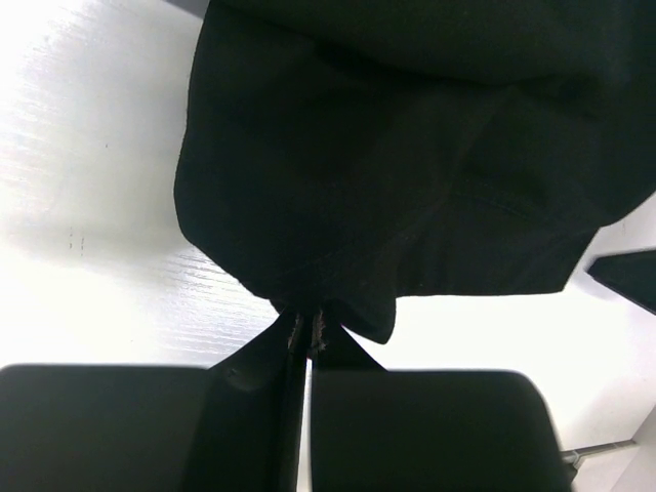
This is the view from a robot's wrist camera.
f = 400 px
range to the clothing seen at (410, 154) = 0.17m
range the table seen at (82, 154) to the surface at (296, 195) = 0.07m
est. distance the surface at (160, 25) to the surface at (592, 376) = 0.48m
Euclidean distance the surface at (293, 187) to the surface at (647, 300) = 0.22m
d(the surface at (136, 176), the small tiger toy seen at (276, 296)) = not visible
